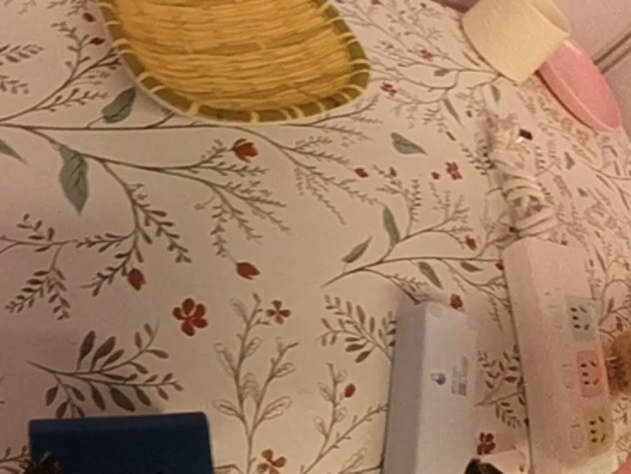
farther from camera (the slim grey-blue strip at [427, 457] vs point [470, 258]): point [470, 258]
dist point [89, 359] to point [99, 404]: 2.0 cm
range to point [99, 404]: 18.0 cm
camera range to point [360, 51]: 31.0 cm
